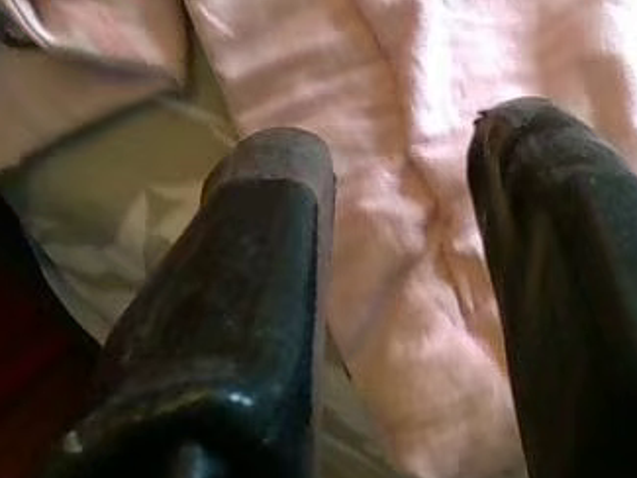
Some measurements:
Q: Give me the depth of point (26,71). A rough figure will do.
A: Approx. 12 in.
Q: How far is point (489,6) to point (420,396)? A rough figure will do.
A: Approx. 5 in.
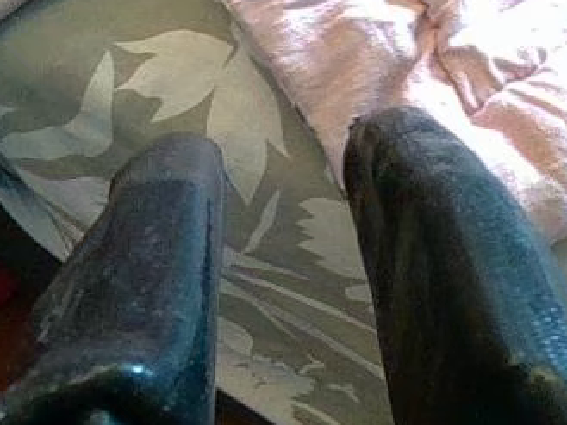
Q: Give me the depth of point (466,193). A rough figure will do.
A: Approx. 3 in.
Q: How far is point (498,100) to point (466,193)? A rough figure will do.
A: Approx. 5 in.
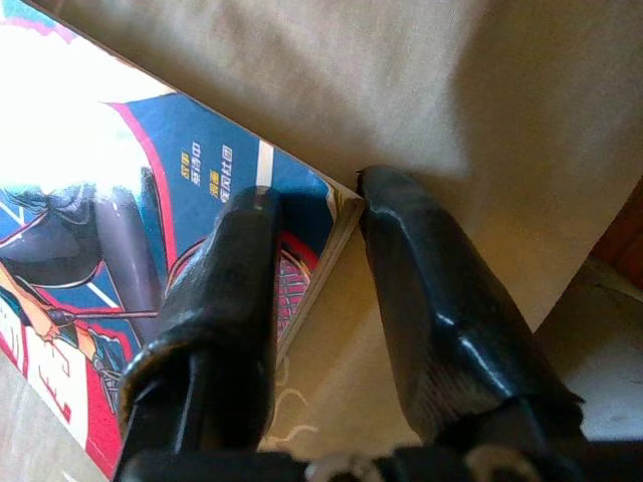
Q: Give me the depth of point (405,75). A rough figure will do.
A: Approx. 4 in.
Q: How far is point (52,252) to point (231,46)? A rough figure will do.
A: Approx. 4 in.
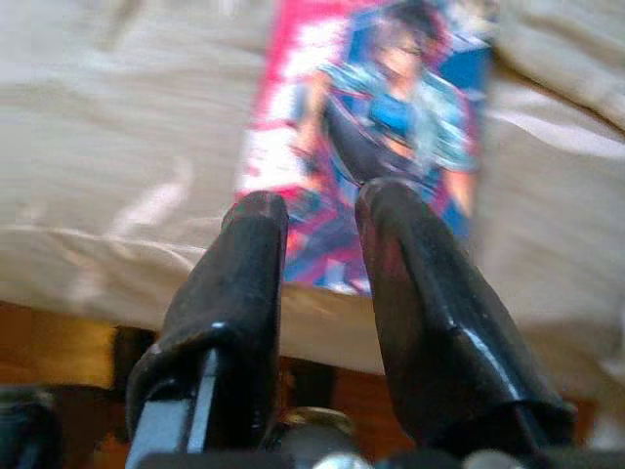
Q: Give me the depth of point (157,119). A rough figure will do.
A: Approx. 11 in.
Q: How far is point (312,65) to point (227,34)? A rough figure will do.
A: Approx. 3 in.
